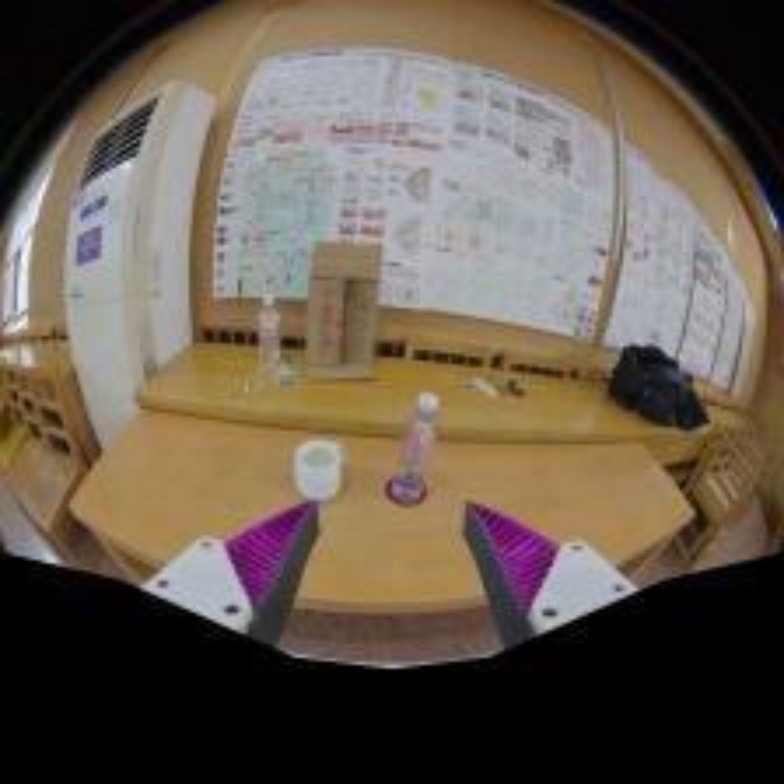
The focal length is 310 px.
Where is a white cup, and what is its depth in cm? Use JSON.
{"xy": [320, 470], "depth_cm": 51.9}
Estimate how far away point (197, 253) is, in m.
0.94
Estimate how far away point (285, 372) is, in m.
0.93
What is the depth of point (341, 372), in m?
0.97
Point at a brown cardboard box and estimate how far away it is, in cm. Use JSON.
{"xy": [344, 278], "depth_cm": 87.5}
